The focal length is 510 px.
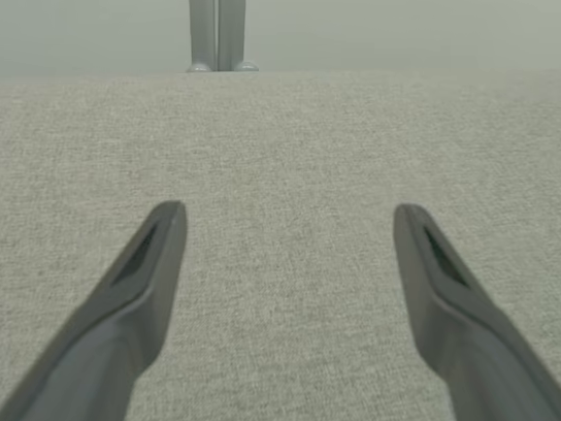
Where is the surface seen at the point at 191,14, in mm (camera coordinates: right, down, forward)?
(-119, -262, 658)

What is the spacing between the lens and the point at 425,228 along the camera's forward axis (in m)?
0.101

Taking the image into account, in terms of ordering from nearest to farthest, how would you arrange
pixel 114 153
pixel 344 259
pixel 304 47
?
pixel 344 259 → pixel 114 153 → pixel 304 47

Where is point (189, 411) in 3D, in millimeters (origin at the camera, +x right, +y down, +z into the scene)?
(-30, 65, 164)

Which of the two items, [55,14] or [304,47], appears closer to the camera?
[55,14]

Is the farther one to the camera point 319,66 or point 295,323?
point 319,66

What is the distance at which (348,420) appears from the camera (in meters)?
0.166

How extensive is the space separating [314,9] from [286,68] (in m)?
0.093

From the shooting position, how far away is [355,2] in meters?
0.702

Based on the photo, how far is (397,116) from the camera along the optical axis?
1.095 feet

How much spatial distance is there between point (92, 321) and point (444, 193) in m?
0.221

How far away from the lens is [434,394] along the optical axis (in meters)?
0.175

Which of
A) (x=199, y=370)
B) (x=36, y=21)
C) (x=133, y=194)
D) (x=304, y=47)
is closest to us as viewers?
(x=199, y=370)

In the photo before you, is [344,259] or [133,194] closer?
[344,259]

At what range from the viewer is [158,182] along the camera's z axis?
25.3 centimetres

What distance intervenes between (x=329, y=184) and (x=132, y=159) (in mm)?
106

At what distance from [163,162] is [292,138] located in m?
0.077

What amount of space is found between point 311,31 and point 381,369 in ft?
2.039

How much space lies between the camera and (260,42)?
0.707 metres

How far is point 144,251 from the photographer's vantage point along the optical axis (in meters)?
0.090

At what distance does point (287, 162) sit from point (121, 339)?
208 millimetres

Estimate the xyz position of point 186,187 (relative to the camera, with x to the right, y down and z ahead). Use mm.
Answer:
(-47, -12, 251)

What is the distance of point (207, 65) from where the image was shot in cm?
70.5
